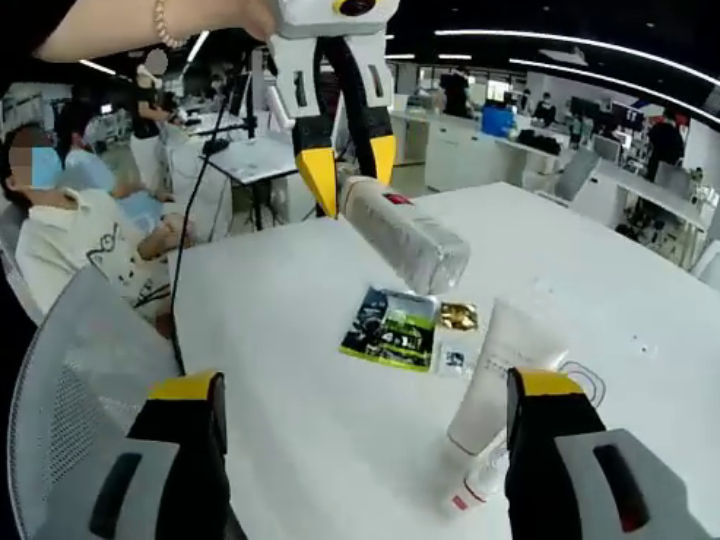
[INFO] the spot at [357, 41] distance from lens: 18 cm
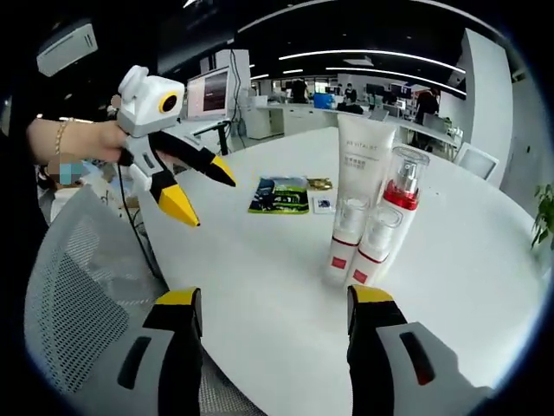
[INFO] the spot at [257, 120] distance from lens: 341 cm
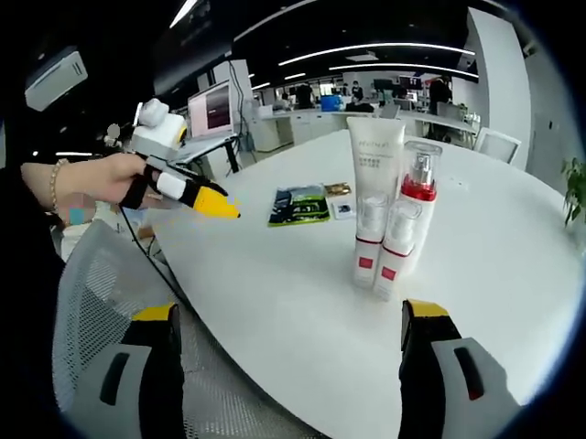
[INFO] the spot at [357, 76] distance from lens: 398 cm
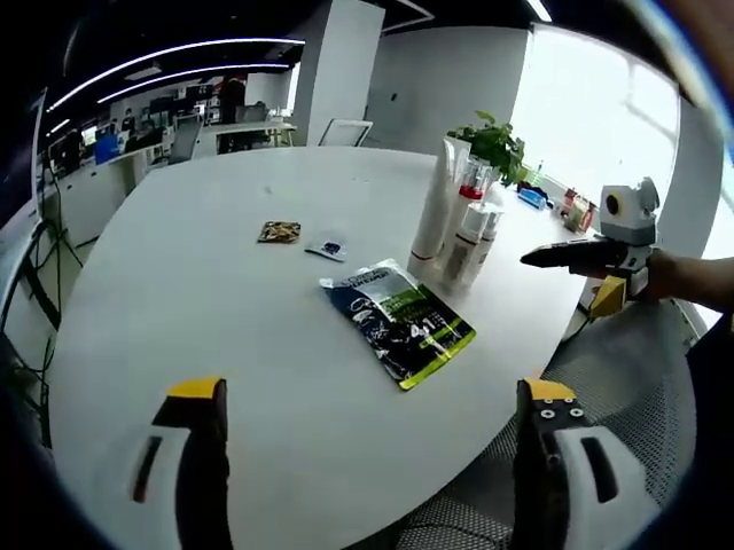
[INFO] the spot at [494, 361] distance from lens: 23 cm
